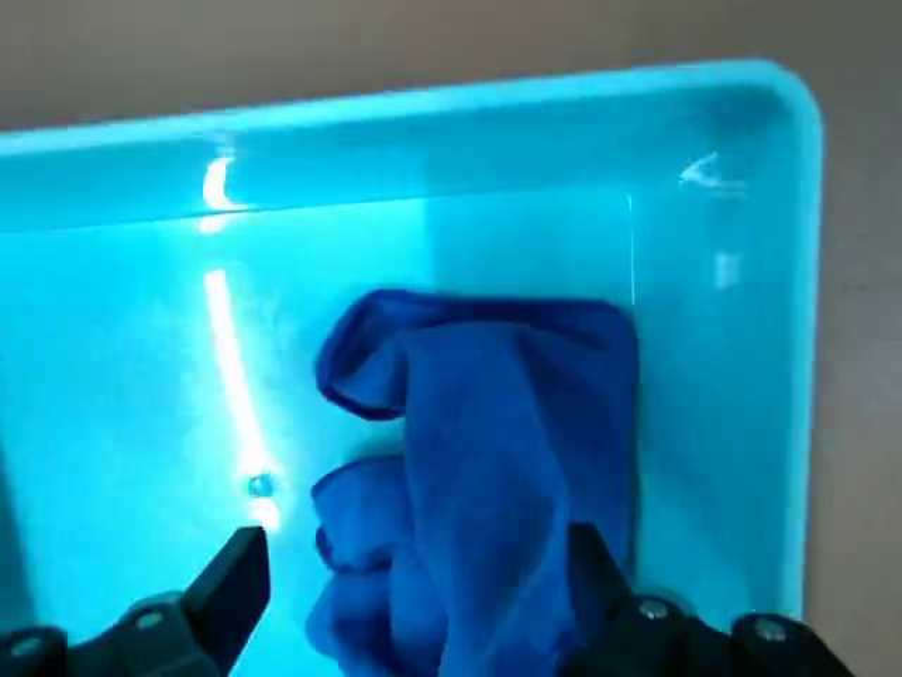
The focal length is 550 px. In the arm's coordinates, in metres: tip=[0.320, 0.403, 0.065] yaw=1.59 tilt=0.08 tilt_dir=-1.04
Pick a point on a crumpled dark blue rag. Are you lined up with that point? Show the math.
Crumpled dark blue rag: at (485, 467)
Going straight down, the gripper lands at: (429, 507)
Offset right in the picture ≈ 0.017 m
Offset up in the picture ≈ 0.013 m
Picture right, in the arm's axes = (cos(yaw), sin(yaw)) = (cos(1.59), sin(1.59)) = (-0.019, 1.000)
Picture up, in the arm's axes = (-sin(yaw), cos(yaw)) = (-1.000, -0.019)
Move = offset right * picture right + offset up * picture up = 0.017 * (-0.019, 1.000) + 0.013 * (-1.000, -0.019) = (-0.013, 0.017) m
Goal = tip + move = (0.320, 0.403) + (-0.013, 0.017) = (0.307, 0.420) m
Length of the move = sqrt((-0.013)^2 + 0.017^2) = 0.021 m
Lined up (within 0.02 m)? 0.021 >= 0.02, so no
